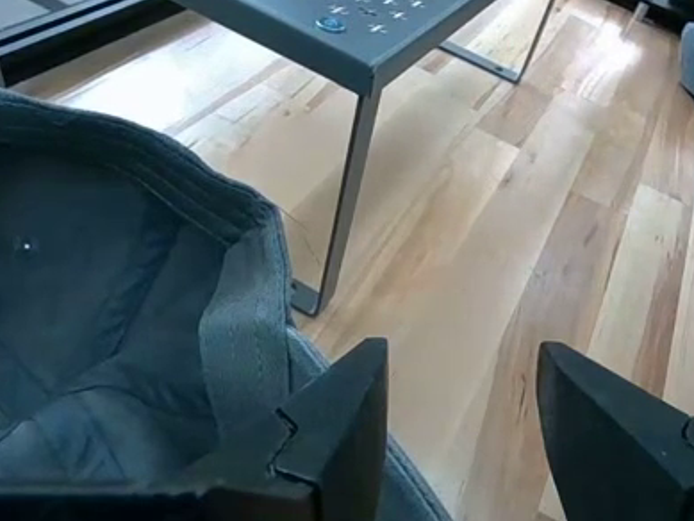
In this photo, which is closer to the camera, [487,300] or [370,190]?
[487,300]

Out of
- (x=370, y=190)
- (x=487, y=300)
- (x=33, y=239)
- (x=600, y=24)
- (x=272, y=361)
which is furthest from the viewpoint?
(x=600, y=24)

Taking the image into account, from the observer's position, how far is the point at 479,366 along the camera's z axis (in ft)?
0.946

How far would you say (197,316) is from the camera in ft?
0.747

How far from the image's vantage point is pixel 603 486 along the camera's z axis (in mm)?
74

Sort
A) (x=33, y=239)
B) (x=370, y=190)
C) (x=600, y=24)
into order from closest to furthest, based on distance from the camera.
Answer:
1. (x=33, y=239)
2. (x=370, y=190)
3. (x=600, y=24)

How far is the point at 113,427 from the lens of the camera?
0.739 feet

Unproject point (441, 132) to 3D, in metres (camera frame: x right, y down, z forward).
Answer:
(0.070, -0.093, 0.421)

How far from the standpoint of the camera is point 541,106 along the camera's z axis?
1.550 feet

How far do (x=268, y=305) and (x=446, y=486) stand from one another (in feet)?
0.386

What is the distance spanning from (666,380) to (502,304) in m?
0.100

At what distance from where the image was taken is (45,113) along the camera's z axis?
7.72 inches

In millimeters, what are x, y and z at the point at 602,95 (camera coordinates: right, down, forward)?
(233, -151, 507)

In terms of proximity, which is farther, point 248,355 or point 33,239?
point 33,239

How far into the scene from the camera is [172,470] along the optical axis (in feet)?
0.731

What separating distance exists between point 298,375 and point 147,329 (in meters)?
0.079

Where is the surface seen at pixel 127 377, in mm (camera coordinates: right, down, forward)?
(-87, 47, 240)

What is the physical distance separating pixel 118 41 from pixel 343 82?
0.971ft

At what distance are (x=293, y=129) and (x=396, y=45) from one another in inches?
7.91

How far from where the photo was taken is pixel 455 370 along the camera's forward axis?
285 millimetres

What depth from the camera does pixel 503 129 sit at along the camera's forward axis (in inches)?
17.29

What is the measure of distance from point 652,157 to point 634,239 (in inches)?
4.52

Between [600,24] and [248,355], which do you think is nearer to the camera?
[248,355]
